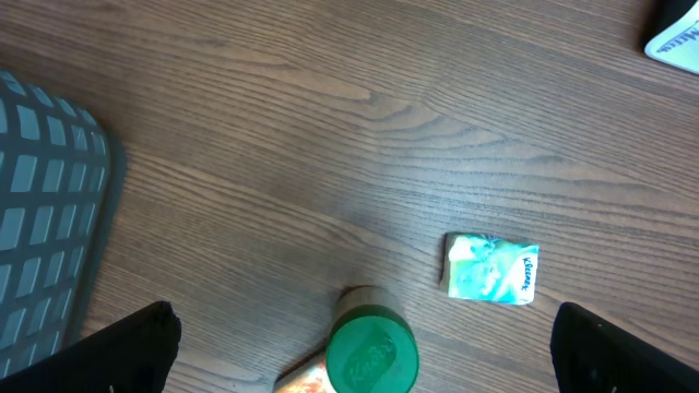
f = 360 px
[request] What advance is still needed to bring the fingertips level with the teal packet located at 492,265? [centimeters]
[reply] 16.9 cm from the fingertips.
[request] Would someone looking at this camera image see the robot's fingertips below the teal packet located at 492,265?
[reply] Yep.
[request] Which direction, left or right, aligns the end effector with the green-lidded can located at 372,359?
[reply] Hmm, right.
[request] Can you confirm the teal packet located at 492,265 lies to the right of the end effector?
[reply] Yep.
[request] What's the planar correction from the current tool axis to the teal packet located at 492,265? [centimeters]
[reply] Move 11.8 cm to the right and 10.8 cm down.
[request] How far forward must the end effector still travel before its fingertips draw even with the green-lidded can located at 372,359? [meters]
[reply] The green-lidded can located at 372,359: 0.095 m.
